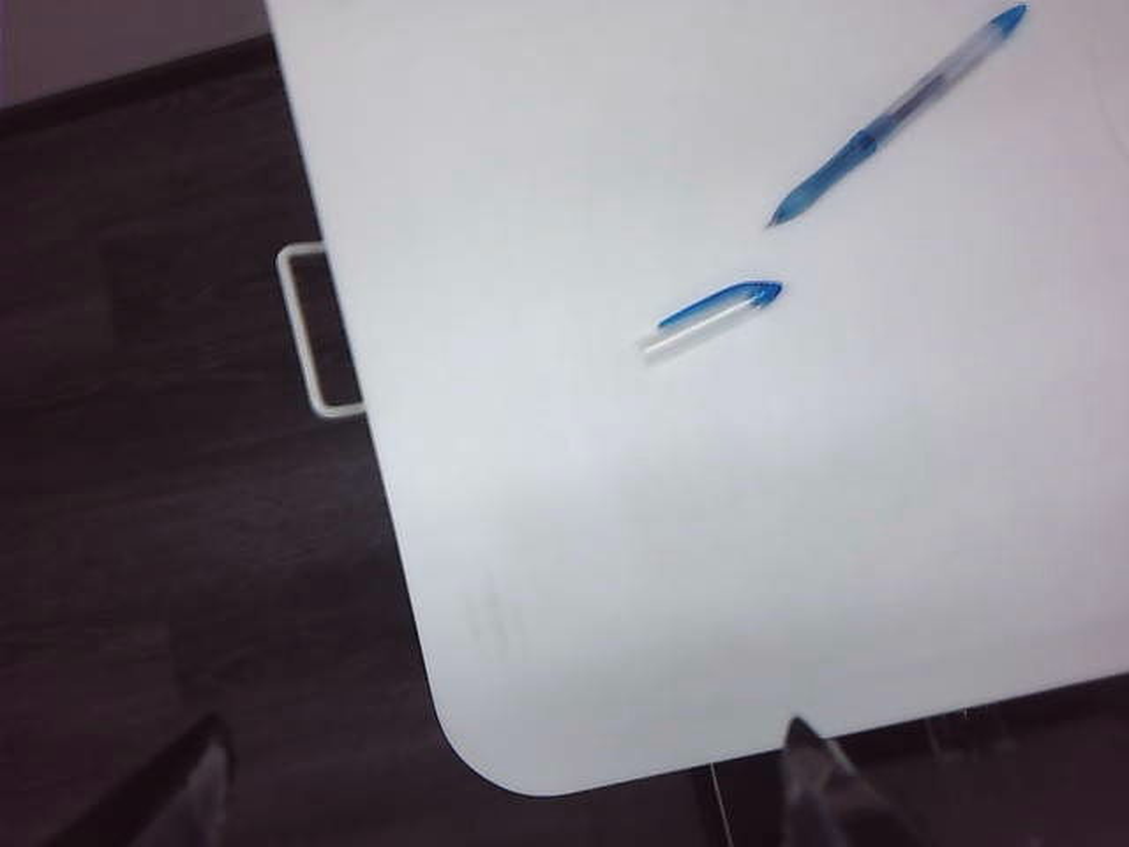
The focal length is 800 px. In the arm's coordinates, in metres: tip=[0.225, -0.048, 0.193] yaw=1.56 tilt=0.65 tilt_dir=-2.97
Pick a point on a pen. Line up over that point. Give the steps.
Pen: pixel (974, 52)
Where the gripper would land: (638, 595)
Gap right in the image ≈ 0.140 m
Gap up in the image ≈ 0.229 m
Image right, in the arm's axes = (cos(yaw), sin(yaw)) = (cos(1.56), sin(1.56)) = (0.011, 1.000)
Image up, in the arm's axes = (-sin(yaw), cos(yaw)) = (-1.000, 0.011)
Move = gap right · image right + gap up · image up = 0.140 · (0.011, 1.000) + 0.229 · (-1.000, 0.011) = (-0.227, 0.143) m
New position = tip + move = (0.225, -0.048) + (-0.227, 0.143) = (-0.002, 0.095) m
Distance to move = √((-0.227)² + 0.143²) = 0.268 m
Lined up to begin with (within 0.02 m)? 0.268 ≥ 0.02, so no
